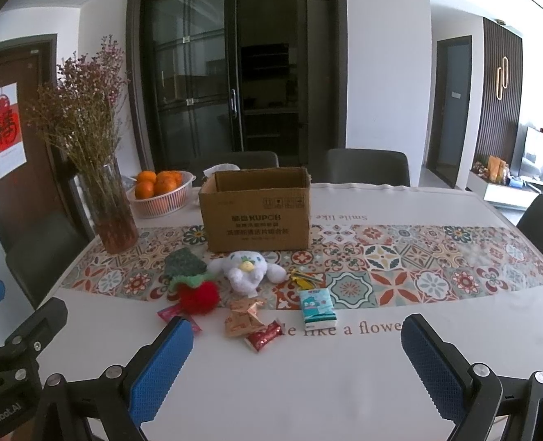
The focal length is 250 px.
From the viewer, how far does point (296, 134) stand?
1914mm

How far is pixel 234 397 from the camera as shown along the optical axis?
284 mm

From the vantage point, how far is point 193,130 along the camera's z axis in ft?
5.850

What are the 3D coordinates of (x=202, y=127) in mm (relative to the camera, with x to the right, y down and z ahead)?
(-530, -707, 1766)

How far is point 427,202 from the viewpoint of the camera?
749 mm

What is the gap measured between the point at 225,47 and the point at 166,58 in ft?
1.552

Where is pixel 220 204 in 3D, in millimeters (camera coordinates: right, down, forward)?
(-106, -34, 514)

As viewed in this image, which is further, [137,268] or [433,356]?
[137,268]

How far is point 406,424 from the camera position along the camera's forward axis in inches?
8.43

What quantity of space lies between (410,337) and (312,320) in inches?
11.71

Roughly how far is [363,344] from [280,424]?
0.180 metres

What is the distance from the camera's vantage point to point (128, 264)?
56.9cm

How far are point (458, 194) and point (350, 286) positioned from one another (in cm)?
72.6

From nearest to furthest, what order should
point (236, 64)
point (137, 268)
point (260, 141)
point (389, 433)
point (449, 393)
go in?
point (449, 393), point (389, 433), point (137, 268), point (236, 64), point (260, 141)

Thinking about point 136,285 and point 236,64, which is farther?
point 236,64

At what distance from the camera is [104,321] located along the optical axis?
40.8 centimetres

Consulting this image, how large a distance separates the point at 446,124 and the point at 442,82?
2.404ft

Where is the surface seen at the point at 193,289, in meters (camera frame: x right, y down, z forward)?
(-0.135, 0.115, 0.409)

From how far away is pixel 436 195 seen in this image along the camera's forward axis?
80.2cm

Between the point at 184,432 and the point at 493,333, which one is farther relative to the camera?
the point at 493,333

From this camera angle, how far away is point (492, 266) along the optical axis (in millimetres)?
444

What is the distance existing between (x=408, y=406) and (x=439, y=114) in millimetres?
4120

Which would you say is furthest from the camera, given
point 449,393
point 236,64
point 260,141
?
point 260,141
